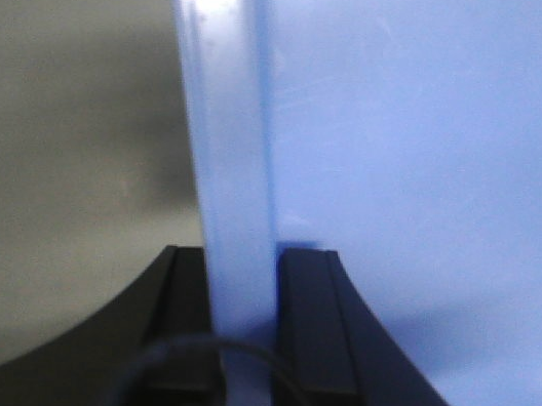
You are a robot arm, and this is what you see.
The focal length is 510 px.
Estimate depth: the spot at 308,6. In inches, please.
~4.4 in
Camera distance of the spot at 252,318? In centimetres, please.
~9.4 cm
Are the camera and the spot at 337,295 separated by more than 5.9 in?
no
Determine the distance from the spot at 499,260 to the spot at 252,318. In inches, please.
~3.2 in
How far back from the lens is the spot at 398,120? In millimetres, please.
~121 mm
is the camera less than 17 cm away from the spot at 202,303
yes
